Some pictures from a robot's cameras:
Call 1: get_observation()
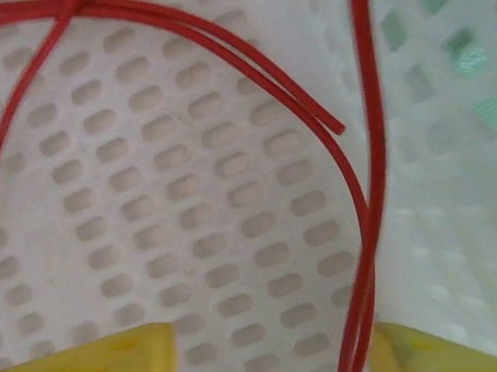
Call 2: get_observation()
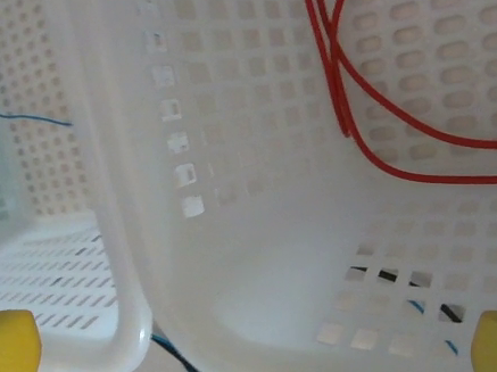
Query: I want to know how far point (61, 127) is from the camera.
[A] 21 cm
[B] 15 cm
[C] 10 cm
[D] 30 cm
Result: D
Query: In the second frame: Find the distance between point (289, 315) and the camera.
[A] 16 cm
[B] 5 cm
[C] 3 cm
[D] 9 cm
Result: A
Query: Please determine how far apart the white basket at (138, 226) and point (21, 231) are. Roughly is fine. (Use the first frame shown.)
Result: 4 cm
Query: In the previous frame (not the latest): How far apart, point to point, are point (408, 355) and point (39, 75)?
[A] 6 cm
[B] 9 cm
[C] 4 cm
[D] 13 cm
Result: D
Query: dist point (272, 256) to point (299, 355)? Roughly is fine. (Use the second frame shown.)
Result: 3 cm
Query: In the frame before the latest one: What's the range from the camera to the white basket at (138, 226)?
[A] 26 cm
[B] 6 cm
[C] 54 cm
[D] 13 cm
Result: D
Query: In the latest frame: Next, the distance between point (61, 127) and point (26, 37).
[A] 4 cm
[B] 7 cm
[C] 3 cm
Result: B
